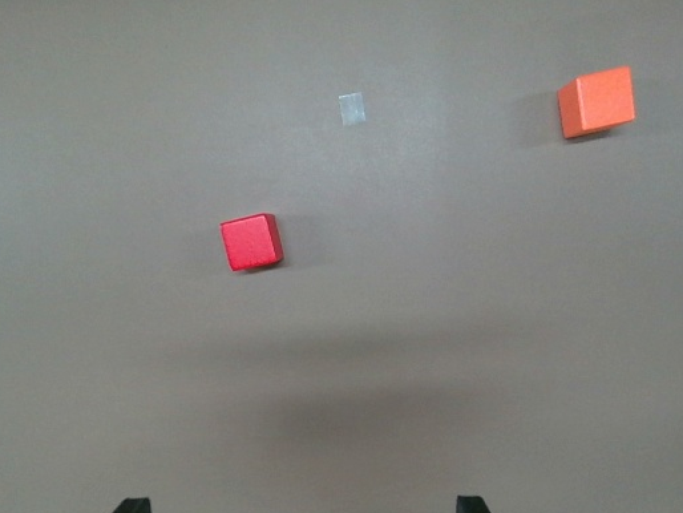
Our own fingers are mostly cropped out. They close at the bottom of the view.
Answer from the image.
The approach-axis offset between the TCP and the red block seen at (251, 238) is 355 millimetres.
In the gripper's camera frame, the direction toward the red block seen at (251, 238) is up.
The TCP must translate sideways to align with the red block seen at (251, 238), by 75 millimetres left.
